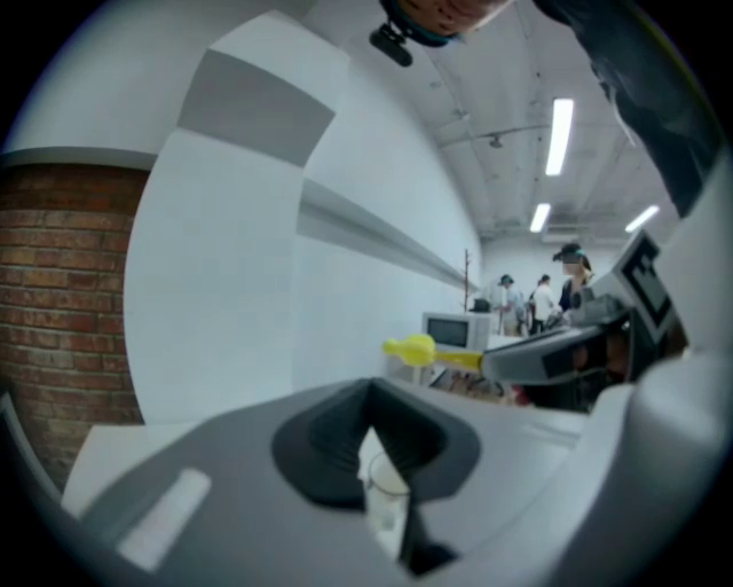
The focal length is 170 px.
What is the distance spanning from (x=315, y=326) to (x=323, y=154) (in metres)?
0.680

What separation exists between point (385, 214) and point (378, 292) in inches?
17.21

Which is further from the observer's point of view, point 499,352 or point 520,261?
point 520,261

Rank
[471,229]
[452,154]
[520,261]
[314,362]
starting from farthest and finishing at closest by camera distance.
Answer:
[520,261]
[471,229]
[452,154]
[314,362]

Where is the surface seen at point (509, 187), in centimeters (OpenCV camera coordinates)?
(254.3, -190.7, 228.8)

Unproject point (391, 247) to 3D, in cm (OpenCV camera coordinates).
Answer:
(15.7, -30.6, 110.7)

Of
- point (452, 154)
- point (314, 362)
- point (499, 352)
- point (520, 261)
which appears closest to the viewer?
point (499, 352)

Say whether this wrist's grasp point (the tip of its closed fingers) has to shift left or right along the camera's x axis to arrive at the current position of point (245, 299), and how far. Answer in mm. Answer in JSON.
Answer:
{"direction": "left", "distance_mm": 303}

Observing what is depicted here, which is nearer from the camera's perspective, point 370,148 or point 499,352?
point 499,352

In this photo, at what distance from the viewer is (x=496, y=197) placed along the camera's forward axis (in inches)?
104.41

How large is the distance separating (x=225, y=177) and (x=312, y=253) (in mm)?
418

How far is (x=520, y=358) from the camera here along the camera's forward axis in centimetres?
10.0

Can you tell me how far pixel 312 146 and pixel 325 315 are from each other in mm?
634

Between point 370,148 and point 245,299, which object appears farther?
point 370,148

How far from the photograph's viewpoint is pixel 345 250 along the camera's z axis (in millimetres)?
818

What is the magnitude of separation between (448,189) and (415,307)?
1.543 metres

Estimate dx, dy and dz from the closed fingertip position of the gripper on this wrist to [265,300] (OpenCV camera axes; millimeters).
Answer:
(-270, -34, 296)

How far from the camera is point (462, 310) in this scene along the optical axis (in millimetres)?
2674

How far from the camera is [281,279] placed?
1.438 feet

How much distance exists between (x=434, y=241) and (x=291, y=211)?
1177 mm

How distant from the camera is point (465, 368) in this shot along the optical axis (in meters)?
0.140

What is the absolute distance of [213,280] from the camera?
0.313m

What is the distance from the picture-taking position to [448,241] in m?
1.633

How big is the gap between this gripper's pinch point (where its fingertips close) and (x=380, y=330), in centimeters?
94.3

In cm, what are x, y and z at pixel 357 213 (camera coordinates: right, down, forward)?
(-4.3, -36.8, 75.3)

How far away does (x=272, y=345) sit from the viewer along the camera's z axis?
416mm

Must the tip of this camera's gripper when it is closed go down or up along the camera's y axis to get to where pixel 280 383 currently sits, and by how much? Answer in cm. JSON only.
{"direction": "down", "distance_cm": 20.2}
